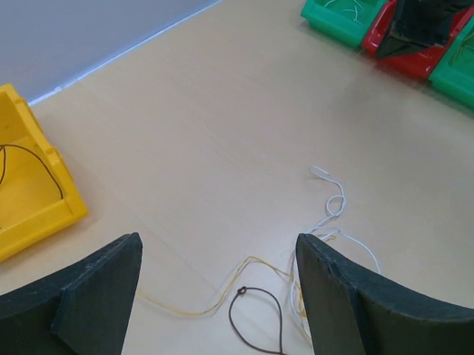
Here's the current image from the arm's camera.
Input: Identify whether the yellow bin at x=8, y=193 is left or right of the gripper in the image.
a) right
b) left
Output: b
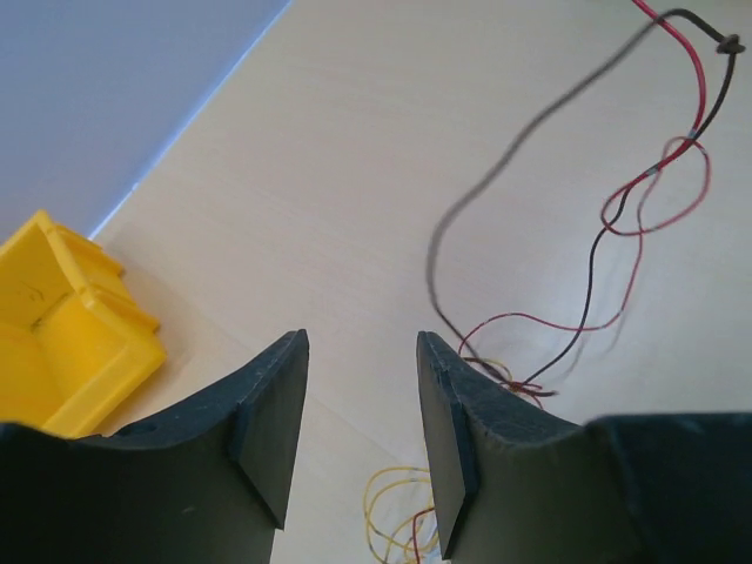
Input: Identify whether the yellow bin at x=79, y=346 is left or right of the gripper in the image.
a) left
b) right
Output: a
